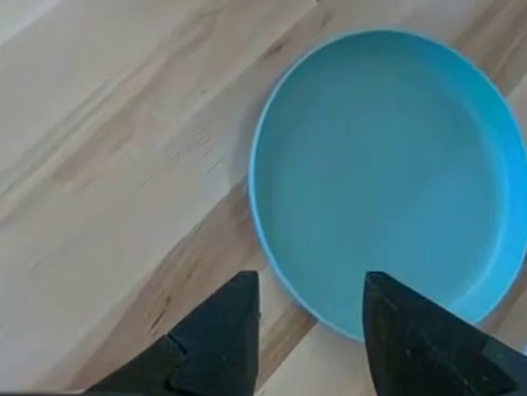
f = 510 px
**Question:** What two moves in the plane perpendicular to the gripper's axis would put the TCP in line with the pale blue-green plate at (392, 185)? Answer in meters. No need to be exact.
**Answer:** It's 0.06 m right and 0.04 m down in the gripper's frame.

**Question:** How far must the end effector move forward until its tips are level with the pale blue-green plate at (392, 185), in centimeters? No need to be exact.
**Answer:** 21 cm more.

